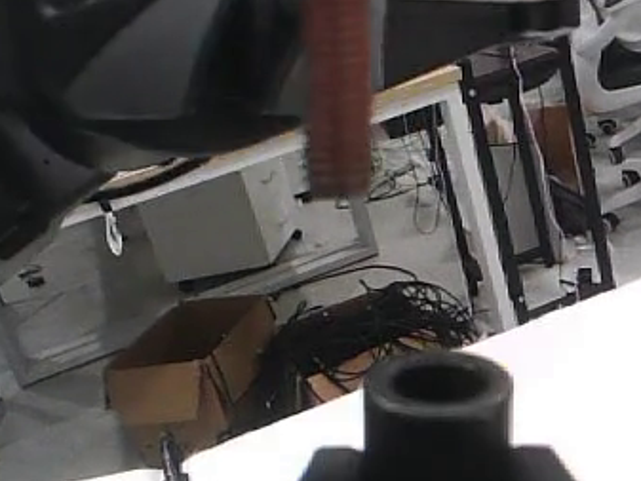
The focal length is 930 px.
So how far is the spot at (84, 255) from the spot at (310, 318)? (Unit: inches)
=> approximately 52.0 in
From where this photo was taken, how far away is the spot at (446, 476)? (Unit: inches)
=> approximately 4.0 in
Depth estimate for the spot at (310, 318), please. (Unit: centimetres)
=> approximately 212.9 cm
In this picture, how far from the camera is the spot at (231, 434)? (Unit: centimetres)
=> approximately 197.6 cm
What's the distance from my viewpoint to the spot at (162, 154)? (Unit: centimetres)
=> approximately 18.4 cm
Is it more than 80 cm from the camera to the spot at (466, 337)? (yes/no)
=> yes
